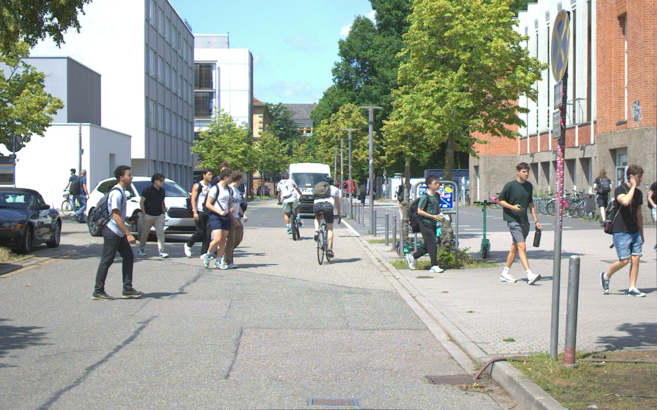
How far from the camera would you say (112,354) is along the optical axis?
10.9 meters

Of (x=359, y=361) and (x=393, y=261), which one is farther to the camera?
(x=393, y=261)

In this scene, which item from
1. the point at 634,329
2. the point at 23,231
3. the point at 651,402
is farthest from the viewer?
the point at 23,231

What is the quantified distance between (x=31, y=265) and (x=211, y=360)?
10855 millimetres

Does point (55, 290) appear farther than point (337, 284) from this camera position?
No

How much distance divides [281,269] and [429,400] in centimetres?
1255

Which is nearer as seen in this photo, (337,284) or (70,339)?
(70,339)

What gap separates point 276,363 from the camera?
414 inches

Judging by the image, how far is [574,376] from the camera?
879 cm

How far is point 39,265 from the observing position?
68.5 ft

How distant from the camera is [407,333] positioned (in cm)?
1279

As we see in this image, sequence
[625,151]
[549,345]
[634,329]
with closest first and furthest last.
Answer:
[549,345] → [634,329] → [625,151]

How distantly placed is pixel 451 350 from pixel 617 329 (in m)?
2.28

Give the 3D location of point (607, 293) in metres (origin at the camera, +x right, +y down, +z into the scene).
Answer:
(3.90, 1.28, 16.28)

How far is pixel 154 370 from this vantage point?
393 inches

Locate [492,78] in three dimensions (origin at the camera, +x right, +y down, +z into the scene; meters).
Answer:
(3.25, -2.37, 22.86)

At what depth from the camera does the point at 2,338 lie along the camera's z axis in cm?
1180

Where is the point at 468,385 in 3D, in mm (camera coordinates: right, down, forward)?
(1173, 1507, 9641)

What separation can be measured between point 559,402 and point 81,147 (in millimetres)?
54743

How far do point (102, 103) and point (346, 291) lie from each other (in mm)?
54705

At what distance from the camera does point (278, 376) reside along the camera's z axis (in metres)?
9.78

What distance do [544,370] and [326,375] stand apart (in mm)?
1803

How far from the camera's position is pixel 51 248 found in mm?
25502
